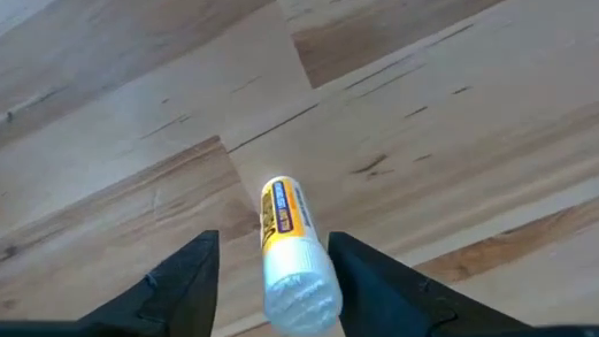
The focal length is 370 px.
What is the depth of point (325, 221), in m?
0.16
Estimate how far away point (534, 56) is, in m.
0.13
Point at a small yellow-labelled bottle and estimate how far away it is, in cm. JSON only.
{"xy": [304, 300], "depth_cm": 8.2}
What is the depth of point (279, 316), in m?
0.08
